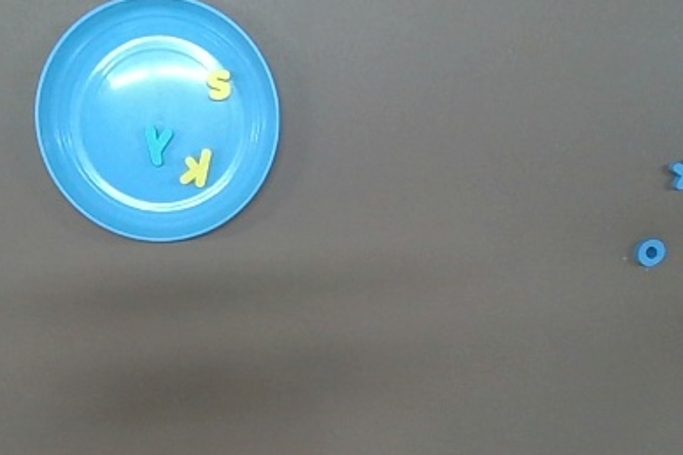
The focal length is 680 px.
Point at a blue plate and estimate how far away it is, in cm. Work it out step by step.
Location: (156, 105)
Edges: (118, 1), (197, 235)
Apparent span = √((197 - 118)² + (235 - 1)²) = 247 px
True span ≈ 19.8 cm
Distance = focal length × true span / apparent span = 680 × 19.8 / 247 = 54.5 cm
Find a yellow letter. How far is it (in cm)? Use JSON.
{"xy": [219, 79], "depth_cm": 55.9}
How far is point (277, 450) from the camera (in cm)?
64.4
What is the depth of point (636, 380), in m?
0.64
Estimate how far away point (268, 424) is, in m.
0.64
